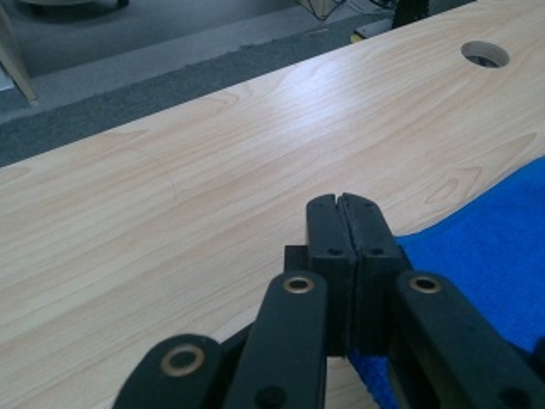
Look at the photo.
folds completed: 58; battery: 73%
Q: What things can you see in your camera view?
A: I can see my black gripper fingers, a light wood-grain table with a round hole, a blue cloth, and a grey floor beyond.
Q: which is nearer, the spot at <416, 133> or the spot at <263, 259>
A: the spot at <263, 259>
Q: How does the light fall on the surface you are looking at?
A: Soft light falls across the surface, leaving a pale, bright sheen near its far edge.
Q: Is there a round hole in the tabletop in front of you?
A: Yes, there is.
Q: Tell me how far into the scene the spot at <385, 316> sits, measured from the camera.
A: 80mm
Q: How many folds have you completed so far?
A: I have completed 58 folds so far.
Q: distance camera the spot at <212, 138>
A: 295mm
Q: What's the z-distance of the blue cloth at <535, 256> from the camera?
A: 216mm
